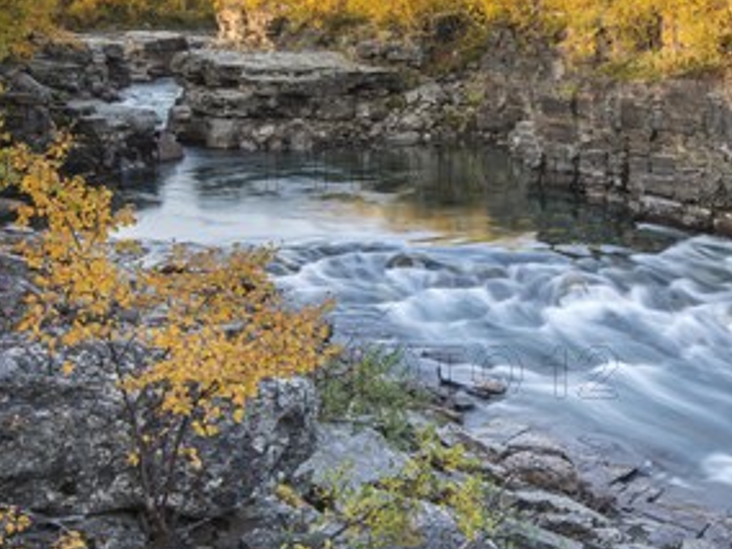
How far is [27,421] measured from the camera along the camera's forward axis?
9.49 metres

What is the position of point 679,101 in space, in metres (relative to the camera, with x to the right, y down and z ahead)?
(13.96, -7.74, 39.29)

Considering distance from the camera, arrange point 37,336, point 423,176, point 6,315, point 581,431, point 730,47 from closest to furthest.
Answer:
point 37,336, point 6,315, point 581,431, point 730,47, point 423,176

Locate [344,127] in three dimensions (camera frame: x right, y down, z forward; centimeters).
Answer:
(-147, -1092, 6887)

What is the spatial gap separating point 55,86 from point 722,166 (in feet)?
128

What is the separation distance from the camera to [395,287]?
99.3ft

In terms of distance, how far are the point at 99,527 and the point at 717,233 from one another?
3242 centimetres

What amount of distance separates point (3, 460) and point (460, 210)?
35223 mm

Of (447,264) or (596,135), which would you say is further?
(596,135)

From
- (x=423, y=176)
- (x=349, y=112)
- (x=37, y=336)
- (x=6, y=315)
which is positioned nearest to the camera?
(x=37, y=336)

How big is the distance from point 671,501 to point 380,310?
12.8 metres

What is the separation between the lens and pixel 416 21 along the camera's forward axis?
79.0 meters

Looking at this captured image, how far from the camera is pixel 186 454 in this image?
9.43 meters

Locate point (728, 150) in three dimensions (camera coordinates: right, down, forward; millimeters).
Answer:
(14936, -5119, 36098)

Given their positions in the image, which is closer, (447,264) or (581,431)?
(581,431)

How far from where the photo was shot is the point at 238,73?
2738 inches

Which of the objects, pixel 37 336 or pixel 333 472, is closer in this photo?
pixel 37 336

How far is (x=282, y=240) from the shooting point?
3723 cm

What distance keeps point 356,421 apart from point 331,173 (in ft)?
130

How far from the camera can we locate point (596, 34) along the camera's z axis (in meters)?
49.1

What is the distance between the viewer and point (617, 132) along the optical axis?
143ft

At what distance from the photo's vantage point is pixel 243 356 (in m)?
8.24

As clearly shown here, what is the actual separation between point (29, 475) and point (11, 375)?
97cm
